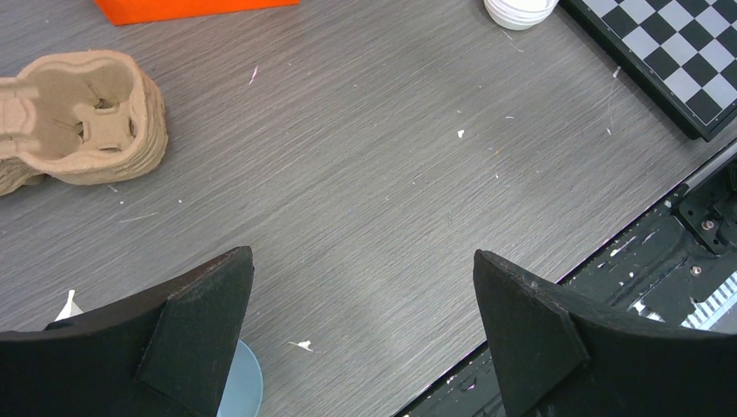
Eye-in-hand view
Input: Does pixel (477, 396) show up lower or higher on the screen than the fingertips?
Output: lower
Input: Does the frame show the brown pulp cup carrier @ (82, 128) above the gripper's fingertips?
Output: yes
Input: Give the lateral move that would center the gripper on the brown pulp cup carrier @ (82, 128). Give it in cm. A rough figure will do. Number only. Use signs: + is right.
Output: -26
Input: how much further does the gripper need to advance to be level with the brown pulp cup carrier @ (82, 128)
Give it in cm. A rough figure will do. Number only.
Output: 20
